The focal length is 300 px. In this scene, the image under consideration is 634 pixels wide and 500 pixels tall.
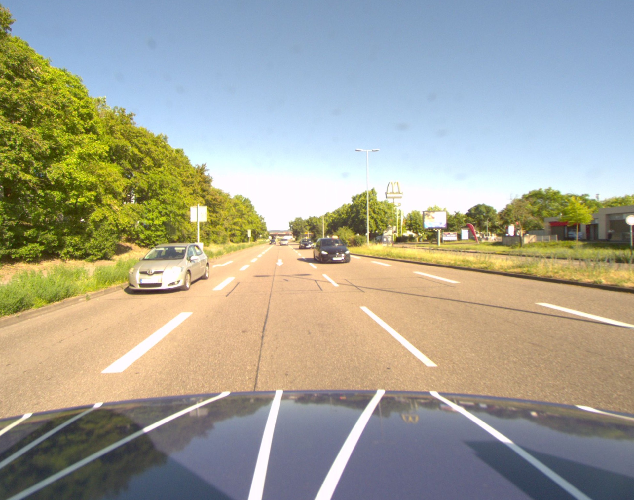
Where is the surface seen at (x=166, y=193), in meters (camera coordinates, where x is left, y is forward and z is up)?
(12.80, 23.79, 4.73)

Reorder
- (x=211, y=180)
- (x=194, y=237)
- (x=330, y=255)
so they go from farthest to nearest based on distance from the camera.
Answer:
(x=211, y=180)
(x=194, y=237)
(x=330, y=255)

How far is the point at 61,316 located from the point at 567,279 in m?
14.2

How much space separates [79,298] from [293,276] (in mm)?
7800

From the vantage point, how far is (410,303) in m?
7.84

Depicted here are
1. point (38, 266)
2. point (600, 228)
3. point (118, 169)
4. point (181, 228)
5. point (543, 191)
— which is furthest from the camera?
point (543, 191)

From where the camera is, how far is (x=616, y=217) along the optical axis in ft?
140

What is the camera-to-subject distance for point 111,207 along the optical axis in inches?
600

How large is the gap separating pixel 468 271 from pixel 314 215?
2221 inches

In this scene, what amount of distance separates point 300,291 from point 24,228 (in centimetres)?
1222

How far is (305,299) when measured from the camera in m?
8.26

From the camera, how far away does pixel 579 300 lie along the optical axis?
8.14 meters

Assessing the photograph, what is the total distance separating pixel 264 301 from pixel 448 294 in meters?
5.09

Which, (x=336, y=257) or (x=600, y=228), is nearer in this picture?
(x=336, y=257)

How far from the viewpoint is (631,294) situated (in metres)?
8.43

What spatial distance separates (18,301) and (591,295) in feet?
44.4

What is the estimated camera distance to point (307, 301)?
799 centimetres

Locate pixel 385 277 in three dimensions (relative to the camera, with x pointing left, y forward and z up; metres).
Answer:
(-2.62, 12.53, -1.07)

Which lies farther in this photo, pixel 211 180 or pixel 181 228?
pixel 211 180

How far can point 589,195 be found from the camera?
64266 mm

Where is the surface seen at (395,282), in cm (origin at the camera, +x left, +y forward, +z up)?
(-266, 1102, -114)

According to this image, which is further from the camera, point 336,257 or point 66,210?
point 336,257

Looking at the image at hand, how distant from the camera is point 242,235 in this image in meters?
76.0
